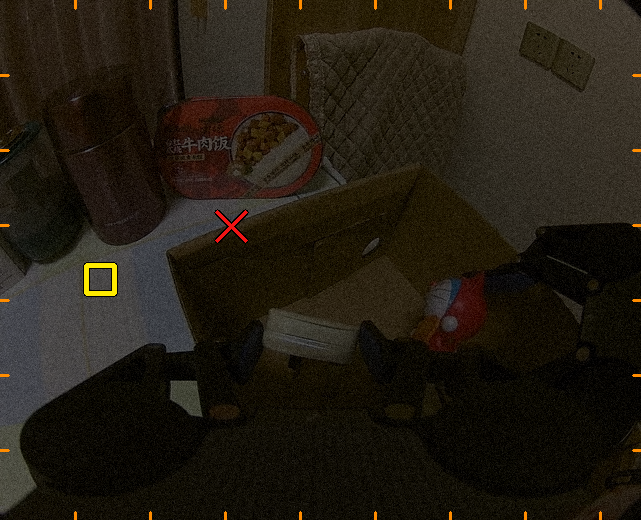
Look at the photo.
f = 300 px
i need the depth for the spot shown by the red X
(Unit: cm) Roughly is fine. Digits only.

18

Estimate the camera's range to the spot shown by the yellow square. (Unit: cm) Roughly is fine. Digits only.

28

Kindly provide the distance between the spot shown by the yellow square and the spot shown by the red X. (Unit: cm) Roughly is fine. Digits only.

22

